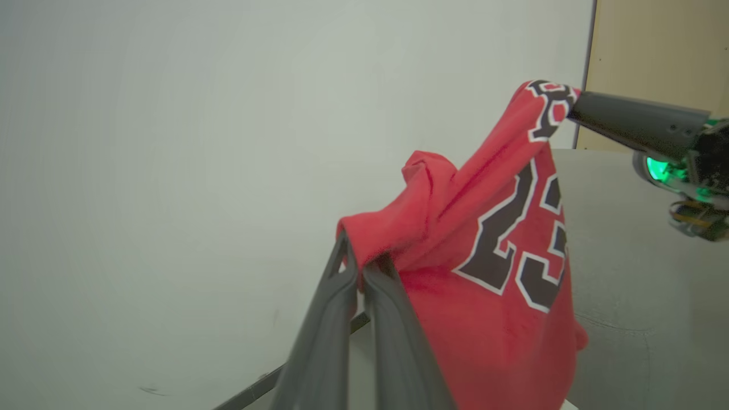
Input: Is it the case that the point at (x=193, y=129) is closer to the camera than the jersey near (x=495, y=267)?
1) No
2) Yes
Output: 1)
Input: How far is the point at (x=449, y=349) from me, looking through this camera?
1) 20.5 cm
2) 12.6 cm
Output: 2)
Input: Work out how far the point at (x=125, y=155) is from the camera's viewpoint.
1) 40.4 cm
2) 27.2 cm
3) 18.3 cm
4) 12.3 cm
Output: 1)
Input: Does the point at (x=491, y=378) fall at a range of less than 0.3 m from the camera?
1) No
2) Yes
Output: 2)
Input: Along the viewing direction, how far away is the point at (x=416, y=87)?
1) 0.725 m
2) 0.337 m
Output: 1)
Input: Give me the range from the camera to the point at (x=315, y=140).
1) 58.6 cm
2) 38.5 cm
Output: 1)
